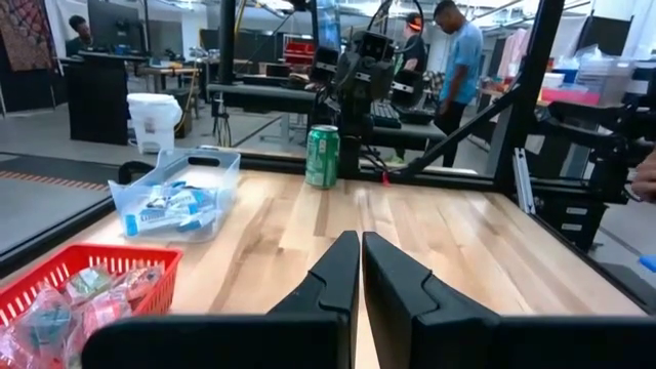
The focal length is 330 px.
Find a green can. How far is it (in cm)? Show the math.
Location: (323, 155)
Endpoints: (320, 188), (324, 125)
Apparent span = sqrt((324 - 320)**2 + (188 - 125)**2) = 63 px
True span ~ 11.9 cm
Distance from the camera = focal length * true span / apparent span = 330 * 11.9 / 63 = 62.3 cm
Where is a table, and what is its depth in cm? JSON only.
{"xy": [410, 231], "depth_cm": 50.3}
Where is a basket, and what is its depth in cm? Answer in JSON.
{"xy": [83, 292], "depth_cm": 27.1}
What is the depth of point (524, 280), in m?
0.41
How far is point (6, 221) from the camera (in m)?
1.92
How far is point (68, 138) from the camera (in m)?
3.33
